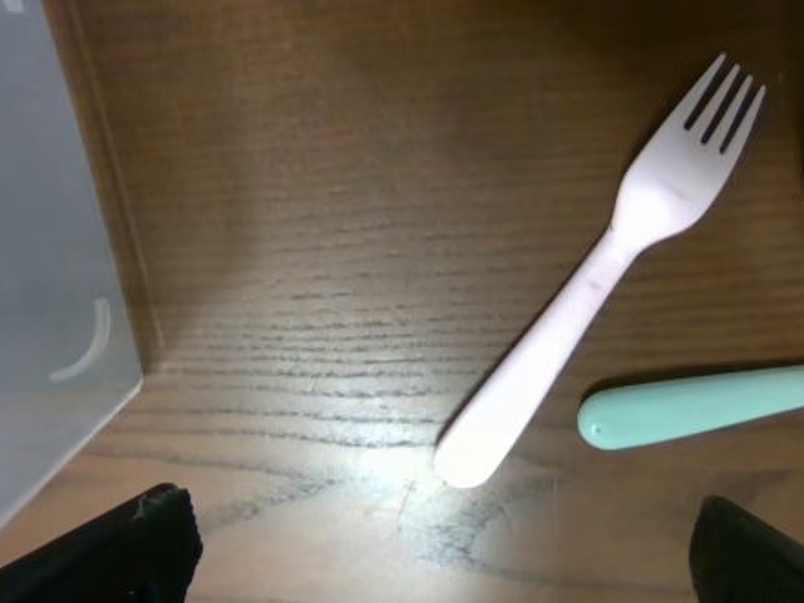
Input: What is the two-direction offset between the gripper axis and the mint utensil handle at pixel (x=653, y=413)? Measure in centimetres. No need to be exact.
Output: 7cm to the right / 4cm down
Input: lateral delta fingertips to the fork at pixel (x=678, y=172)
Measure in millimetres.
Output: 69mm to the right
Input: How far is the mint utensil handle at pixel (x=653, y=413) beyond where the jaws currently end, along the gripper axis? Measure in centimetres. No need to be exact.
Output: 10cm
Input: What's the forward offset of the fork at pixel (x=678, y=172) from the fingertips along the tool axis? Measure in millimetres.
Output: 100mm
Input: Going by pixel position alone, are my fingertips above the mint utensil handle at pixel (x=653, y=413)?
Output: no
